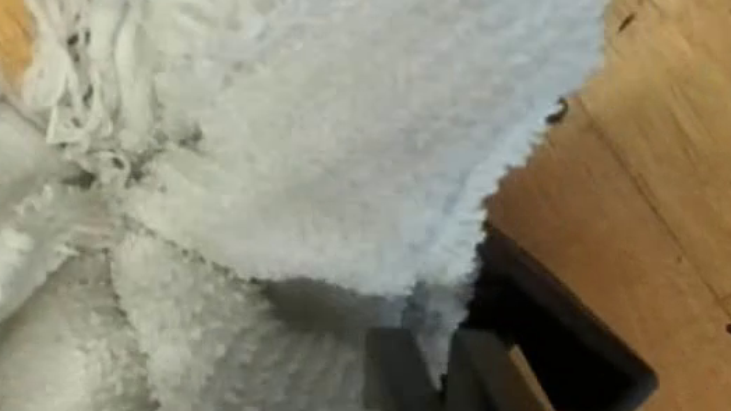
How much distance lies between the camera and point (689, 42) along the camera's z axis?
32.8 cm

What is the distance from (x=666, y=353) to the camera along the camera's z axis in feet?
1.107

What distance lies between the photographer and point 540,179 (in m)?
0.333

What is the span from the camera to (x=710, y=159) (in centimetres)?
33.1

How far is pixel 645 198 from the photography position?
1.091 feet

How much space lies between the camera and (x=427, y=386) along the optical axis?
0.146 m

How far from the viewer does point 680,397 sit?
339mm

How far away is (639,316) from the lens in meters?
0.337

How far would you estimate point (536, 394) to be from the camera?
0.479ft
